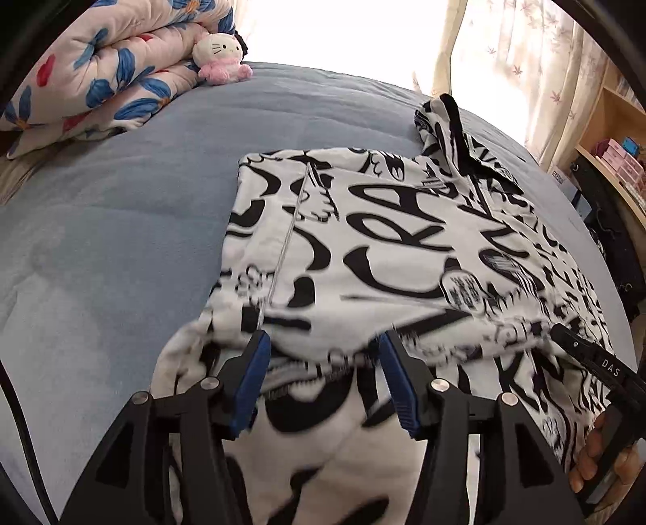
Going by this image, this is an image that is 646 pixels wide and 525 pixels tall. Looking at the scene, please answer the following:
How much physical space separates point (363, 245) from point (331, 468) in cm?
16.6

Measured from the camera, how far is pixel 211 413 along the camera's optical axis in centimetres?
6.3

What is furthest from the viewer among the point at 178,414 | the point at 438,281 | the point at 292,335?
the point at 438,281

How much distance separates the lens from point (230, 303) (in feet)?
0.447

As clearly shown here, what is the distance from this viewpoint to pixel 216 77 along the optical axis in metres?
0.506

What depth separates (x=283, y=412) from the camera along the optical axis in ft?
0.402

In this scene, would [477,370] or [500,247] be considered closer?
[477,370]

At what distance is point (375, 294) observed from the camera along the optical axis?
0.174 meters

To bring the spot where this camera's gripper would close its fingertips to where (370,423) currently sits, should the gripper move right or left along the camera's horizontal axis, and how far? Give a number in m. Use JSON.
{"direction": "right", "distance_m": 0.028}

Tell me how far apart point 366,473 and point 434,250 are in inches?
7.48

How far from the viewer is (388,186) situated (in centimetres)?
26.7

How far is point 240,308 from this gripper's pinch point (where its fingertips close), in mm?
48

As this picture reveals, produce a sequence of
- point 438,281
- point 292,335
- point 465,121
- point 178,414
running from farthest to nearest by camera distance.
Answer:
point 465,121
point 438,281
point 292,335
point 178,414

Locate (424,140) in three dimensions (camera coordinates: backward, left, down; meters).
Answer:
(-0.403, -0.200, -0.261)

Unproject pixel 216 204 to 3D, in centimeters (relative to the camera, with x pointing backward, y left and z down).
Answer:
(-23.7, 11.0, -7.3)

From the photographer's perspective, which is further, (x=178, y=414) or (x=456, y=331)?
(x=456, y=331)

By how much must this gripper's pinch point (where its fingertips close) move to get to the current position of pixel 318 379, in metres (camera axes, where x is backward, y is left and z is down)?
(-0.004, 0.002, 0.025)

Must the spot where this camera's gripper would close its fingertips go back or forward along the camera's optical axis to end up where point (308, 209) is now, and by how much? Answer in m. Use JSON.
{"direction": "forward", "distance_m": 0.090}

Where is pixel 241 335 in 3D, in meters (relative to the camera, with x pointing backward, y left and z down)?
(-0.129, 0.044, 0.034)

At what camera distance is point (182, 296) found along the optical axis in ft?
0.577

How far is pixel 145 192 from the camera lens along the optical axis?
0.791 feet

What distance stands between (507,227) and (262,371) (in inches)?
13.06

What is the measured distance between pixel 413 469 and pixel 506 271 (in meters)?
0.207

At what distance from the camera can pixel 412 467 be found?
105mm

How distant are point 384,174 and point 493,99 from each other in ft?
3.775

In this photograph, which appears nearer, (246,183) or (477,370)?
(477,370)

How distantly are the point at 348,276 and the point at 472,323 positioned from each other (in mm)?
98
